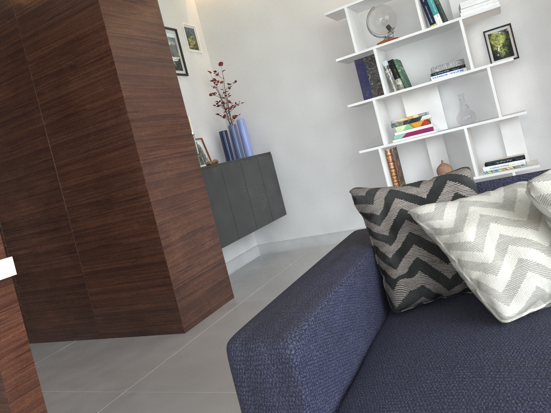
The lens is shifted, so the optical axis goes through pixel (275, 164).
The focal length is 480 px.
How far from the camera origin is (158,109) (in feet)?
9.74

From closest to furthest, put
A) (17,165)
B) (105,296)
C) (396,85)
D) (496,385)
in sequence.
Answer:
(496,385), (105,296), (17,165), (396,85)

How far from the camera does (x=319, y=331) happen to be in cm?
106

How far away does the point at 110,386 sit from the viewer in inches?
88.5

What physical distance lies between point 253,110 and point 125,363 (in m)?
2.44

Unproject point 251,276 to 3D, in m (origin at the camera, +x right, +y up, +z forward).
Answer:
(-0.19, -0.88, 3.71)

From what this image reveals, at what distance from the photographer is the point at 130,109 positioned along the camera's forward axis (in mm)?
2749

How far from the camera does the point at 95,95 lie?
2816 mm

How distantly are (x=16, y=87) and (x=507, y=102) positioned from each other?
3366mm

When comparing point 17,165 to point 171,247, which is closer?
point 171,247

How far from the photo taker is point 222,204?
342 cm

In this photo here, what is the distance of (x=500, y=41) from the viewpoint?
11.0ft

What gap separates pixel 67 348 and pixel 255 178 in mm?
1804

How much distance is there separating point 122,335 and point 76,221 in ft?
2.53

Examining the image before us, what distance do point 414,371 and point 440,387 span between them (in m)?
0.09

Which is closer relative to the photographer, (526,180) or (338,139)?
(526,180)

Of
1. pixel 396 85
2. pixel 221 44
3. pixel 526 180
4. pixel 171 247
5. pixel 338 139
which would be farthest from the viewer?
pixel 221 44

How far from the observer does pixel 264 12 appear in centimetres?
414

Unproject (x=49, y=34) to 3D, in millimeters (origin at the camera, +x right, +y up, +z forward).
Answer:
(-1386, 795, 2917)

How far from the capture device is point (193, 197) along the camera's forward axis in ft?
10.1

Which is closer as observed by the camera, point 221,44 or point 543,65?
point 543,65

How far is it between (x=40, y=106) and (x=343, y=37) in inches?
90.9

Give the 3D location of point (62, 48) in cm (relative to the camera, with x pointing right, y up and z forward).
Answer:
(-129, 70, 288)
